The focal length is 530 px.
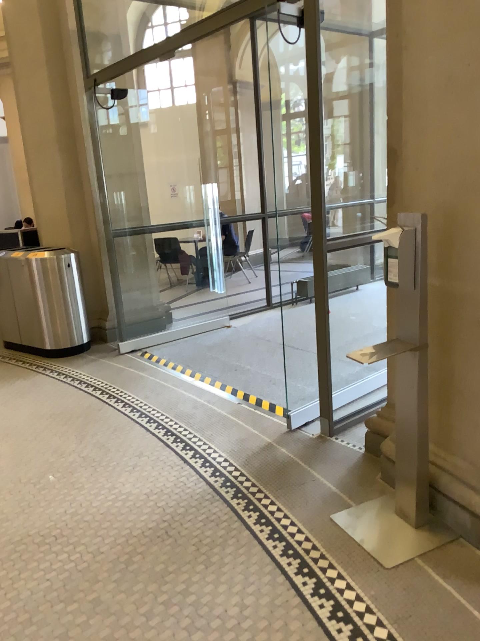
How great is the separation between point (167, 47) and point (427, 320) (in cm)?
270

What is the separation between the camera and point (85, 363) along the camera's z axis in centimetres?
493

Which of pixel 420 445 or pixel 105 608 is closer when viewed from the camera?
pixel 105 608

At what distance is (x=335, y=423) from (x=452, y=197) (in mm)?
1686

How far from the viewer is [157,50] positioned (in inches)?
148

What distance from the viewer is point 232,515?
8.16ft

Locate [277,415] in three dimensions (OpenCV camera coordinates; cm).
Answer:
(24, 64, 352)

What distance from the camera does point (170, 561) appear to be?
2217 mm

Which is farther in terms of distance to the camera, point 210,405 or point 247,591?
point 210,405

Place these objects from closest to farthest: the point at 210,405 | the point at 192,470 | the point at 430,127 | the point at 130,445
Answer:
the point at 430,127 < the point at 192,470 < the point at 130,445 < the point at 210,405

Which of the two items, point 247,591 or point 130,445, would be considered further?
point 130,445

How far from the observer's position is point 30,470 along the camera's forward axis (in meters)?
3.04

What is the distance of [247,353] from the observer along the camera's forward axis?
15.9 ft

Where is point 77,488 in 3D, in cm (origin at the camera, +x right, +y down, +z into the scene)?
(-87, 90, 282)

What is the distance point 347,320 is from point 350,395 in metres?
1.43

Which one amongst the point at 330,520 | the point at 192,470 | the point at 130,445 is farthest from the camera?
the point at 130,445

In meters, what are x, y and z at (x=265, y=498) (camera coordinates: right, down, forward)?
(0.12, 0.88, 2.60)

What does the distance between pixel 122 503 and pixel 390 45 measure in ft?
8.03

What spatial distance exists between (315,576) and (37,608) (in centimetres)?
107

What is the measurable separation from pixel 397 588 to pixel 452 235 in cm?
137

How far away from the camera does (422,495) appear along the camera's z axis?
230cm

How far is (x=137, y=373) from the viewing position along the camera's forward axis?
4.54 meters

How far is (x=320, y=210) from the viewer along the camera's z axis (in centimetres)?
286
